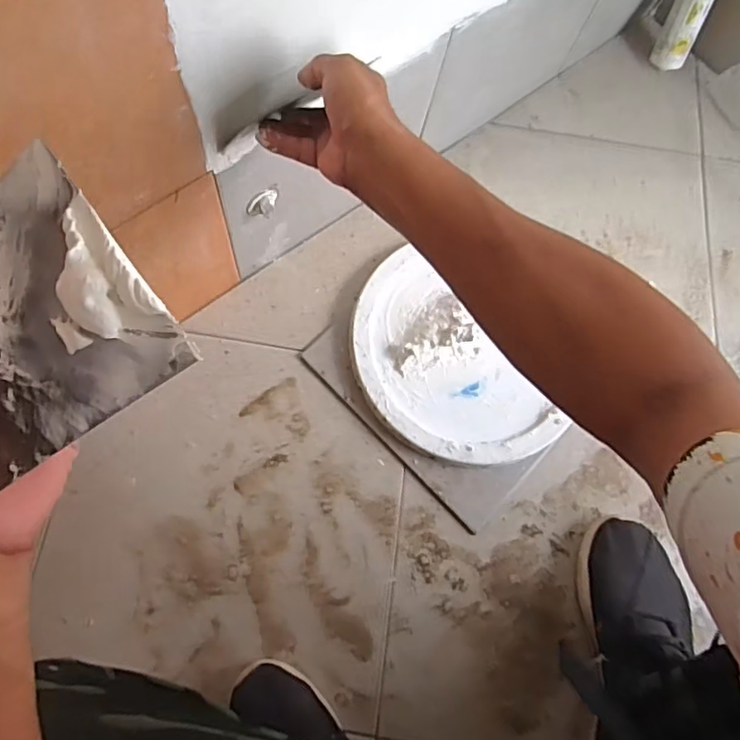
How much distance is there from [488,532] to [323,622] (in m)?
0.218

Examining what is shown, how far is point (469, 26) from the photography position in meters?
0.601

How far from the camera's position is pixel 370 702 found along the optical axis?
0.680m

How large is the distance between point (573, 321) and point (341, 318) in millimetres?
459

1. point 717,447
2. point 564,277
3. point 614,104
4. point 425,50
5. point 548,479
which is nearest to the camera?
point 717,447

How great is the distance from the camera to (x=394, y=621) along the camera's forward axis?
0.699 metres

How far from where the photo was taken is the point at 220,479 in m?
0.704

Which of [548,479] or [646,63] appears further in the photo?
[646,63]

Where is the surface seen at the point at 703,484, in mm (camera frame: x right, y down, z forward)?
(151, 50, 287)

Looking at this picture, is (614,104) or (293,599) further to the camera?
(614,104)

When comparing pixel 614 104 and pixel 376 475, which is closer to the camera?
pixel 376 475

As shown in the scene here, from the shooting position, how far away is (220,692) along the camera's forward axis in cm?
66.6

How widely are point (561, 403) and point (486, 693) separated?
453 mm

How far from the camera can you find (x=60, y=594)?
65.4 cm

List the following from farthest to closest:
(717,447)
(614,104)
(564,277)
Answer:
(614,104), (564,277), (717,447)

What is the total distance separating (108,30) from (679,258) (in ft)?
2.675

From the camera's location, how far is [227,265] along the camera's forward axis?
708 millimetres

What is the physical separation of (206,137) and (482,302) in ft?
0.883

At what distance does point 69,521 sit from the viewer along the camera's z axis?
0.669m

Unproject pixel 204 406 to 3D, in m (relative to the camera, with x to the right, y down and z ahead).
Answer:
(-0.205, 0.042, 0.716)

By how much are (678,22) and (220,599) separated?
3.461 feet

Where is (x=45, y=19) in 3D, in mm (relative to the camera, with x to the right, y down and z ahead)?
(-175, -189, 282)

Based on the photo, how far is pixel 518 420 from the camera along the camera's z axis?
74.4cm
